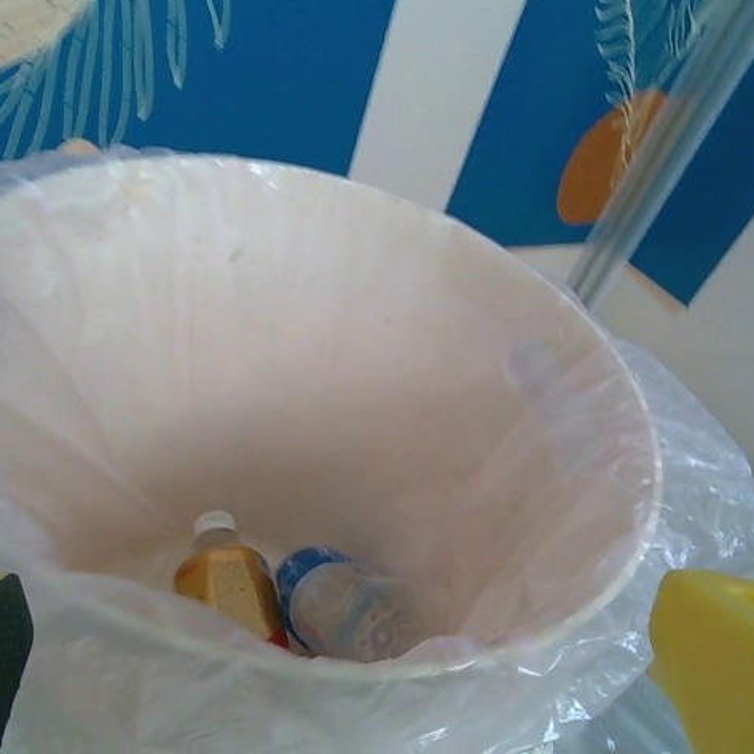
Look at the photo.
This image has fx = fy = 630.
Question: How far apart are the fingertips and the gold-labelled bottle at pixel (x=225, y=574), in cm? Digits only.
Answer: 30.7

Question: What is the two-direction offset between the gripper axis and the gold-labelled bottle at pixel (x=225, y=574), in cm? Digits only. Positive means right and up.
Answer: [-6.5, -20.4]

